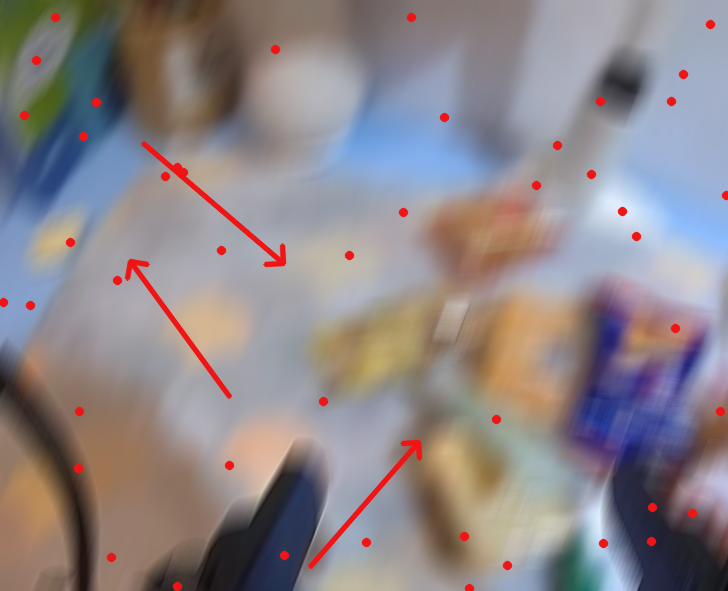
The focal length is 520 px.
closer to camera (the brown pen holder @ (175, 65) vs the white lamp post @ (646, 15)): the white lamp post
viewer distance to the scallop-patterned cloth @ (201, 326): 31.4 centimetres
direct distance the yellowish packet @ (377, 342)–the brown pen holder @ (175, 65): 28.6 centimetres
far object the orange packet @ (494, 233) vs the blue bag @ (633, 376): the orange packet
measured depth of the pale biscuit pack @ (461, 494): 22.6 centimetres
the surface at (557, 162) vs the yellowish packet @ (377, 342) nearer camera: the yellowish packet @ (377, 342)
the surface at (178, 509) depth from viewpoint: 24.9 centimetres
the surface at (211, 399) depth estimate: 28.7 centimetres
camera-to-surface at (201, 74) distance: 39.3 centimetres
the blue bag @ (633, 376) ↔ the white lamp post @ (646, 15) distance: 22.6 centimetres
